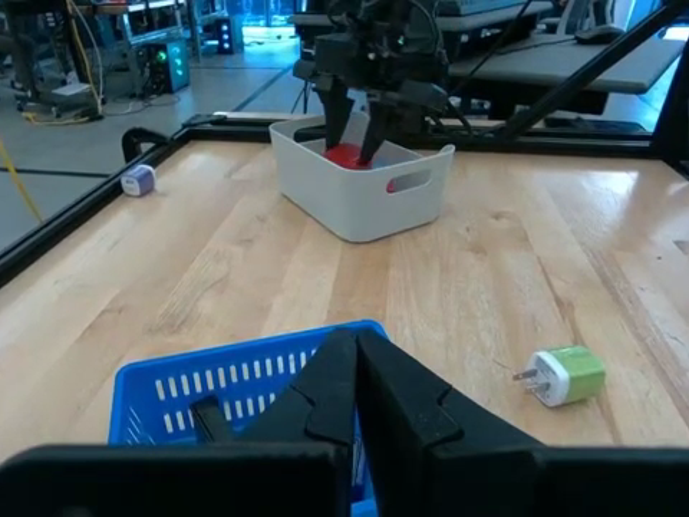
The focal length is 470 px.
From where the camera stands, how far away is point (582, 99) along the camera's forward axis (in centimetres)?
88.7

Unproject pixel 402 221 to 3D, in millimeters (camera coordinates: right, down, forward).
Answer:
(60, -38, 495)

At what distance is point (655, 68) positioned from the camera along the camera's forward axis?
33.25 inches

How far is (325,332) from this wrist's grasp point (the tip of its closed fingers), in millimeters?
176

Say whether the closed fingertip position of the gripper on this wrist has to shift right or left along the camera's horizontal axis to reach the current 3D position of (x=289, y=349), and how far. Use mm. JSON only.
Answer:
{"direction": "left", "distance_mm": 35}

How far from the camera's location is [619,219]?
544 millimetres

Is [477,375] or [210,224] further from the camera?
[210,224]

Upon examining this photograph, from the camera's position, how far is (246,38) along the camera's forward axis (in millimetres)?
5466

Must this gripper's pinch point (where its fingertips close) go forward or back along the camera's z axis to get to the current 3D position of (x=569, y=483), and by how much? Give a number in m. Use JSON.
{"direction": "back", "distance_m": 0.073}

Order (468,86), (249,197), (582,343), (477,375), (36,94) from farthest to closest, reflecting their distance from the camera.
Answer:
(36,94) → (468,86) → (249,197) → (582,343) → (477,375)

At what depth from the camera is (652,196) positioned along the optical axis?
0.600 metres

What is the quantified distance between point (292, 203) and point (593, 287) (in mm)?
330

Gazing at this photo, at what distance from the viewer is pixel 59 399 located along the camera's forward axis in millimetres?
299

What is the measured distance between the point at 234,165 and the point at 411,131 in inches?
11.02

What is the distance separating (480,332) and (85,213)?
449mm

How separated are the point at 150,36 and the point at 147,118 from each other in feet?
3.677

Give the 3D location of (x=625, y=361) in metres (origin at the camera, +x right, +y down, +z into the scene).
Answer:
(0.202, 0.074, 0.349)

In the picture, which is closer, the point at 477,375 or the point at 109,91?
the point at 477,375

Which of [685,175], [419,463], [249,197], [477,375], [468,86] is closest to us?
[419,463]

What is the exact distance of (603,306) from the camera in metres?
0.404

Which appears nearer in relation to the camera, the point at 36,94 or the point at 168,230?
the point at 168,230

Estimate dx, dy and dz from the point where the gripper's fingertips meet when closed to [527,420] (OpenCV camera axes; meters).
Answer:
(0.114, 0.082, 0.192)

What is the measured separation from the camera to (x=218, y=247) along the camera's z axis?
18.69 inches

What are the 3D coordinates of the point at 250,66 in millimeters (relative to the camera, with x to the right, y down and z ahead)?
(-1048, -2121, 5080)

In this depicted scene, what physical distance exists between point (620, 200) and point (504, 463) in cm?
63.8

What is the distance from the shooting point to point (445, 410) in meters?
0.068

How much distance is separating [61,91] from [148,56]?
3.085ft
